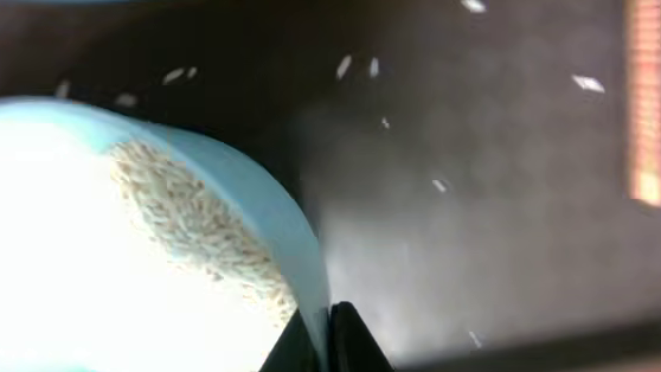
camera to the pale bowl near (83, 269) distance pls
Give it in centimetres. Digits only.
12.2
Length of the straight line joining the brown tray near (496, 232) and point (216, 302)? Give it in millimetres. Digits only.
106
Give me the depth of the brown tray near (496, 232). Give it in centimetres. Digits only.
14.9
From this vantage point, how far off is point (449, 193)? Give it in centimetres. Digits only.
14.4
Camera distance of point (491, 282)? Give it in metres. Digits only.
0.154
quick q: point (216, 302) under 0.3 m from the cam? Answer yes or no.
yes
